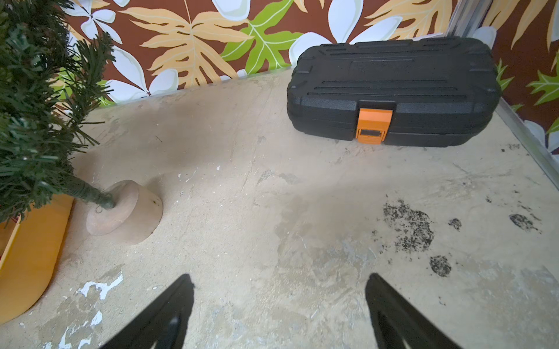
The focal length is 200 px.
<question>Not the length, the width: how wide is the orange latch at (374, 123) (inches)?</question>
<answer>1.4 inches.</answer>
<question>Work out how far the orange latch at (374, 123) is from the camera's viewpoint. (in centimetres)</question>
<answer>24.6 centimetres.</answer>
